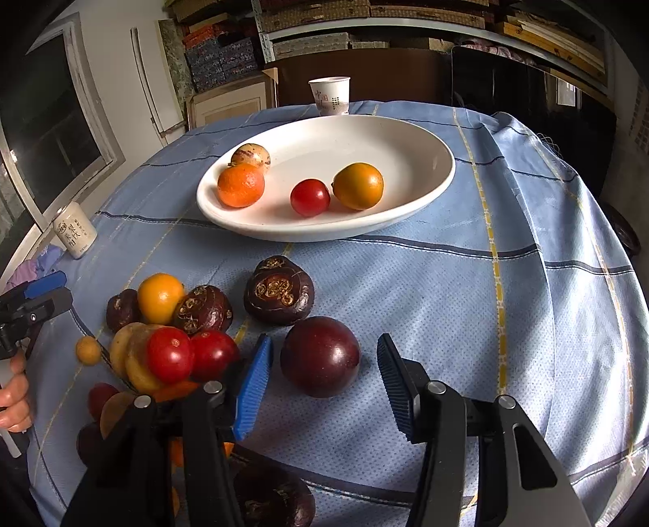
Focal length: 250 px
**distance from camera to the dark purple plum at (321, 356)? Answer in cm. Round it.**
approximately 10 cm

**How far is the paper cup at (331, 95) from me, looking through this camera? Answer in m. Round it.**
approximately 0.34 m

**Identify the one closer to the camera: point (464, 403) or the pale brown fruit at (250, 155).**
point (464, 403)

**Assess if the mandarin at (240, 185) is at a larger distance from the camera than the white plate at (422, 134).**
no

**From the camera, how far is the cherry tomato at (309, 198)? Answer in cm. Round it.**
approximately 18 cm

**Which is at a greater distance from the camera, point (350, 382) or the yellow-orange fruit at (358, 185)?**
the yellow-orange fruit at (358, 185)

